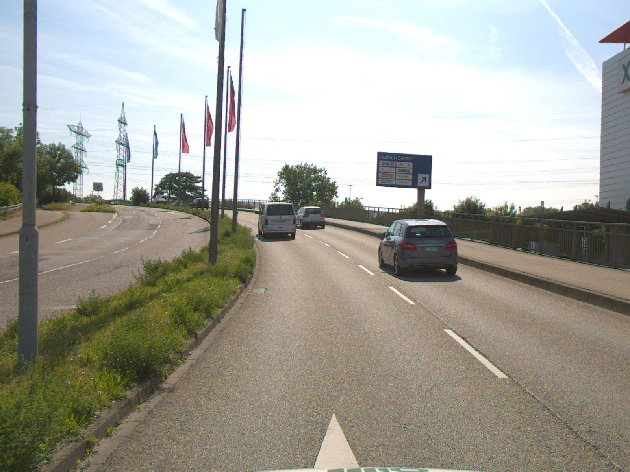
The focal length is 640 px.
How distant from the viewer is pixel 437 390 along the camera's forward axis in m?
6.11

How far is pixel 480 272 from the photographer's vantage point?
18.6 m

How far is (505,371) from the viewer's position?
267 inches

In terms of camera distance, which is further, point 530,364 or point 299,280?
point 299,280

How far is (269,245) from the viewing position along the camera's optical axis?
31399 mm

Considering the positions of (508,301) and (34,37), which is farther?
(508,301)

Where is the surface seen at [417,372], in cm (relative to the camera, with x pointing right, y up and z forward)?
(110, -140, 679)

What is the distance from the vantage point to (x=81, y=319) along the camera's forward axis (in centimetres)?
796

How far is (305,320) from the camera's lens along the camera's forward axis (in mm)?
10182

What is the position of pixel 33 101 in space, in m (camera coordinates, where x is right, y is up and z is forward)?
(-2.48, 1.13, 5.72)

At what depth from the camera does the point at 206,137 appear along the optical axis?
63809 millimetres

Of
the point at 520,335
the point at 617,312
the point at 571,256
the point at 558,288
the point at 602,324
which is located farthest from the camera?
the point at 571,256

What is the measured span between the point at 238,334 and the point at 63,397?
202 inches

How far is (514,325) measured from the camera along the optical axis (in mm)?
9802

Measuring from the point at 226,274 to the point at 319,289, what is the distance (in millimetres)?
2198

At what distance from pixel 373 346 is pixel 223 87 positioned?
10605mm

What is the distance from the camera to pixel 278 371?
6974 mm

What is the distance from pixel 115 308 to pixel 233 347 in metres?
2.17

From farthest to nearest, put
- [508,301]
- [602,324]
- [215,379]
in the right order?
[508,301]
[602,324]
[215,379]

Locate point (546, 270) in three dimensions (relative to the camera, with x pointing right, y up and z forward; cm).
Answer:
(616, -88, 1664)

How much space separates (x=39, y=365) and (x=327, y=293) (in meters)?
8.79

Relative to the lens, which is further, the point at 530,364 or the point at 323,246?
the point at 323,246

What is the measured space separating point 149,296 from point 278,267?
11.1 meters
